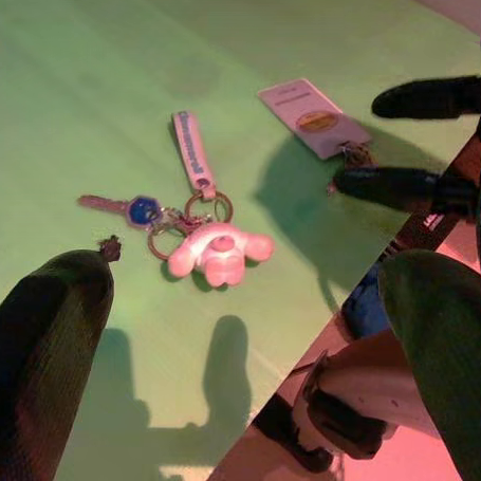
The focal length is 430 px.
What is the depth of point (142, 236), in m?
0.250
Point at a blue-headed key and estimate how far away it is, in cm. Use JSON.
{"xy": [142, 210], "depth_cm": 25.6}
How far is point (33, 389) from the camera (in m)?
0.063
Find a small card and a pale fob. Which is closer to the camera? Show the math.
Small card: at (297, 103), depth ≈ 34.3 cm
Pale fob: at (217, 247), depth ≈ 22.3 cm
Comparison: 22.3 < 34.3
Closer: pale fob
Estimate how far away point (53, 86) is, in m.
0.308
